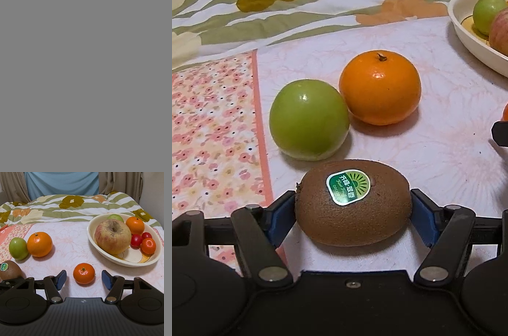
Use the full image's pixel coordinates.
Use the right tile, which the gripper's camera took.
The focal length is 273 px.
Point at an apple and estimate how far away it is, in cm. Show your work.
Pixel: (308, 120)
Edges: (268, 120), (349, 120)
Apparent size = 349 - 268 = 81 px
Physical size ≈ 5.3 cm
Depth = focal length × physical size / apparent size = 273 × 5.3 / 81 = 17.9 cm
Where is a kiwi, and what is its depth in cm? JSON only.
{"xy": [353, 202], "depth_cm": 12.2}
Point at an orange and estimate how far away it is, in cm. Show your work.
Pixel: (379, 88)
Edges: (364, 52), (399, 122)
Apparent size = √((399 - 364)² + (122 - 52)²) = 78 px
Physical size ≈ 5.7 cm
Depth = focal length × physical size / apparent size = 273 × 5.7 / 78 = 20.0 cm
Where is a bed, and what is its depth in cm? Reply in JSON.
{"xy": [449, 142], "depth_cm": 19.9}
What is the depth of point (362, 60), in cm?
18.9
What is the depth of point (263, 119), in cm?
22.1
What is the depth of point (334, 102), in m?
0.174
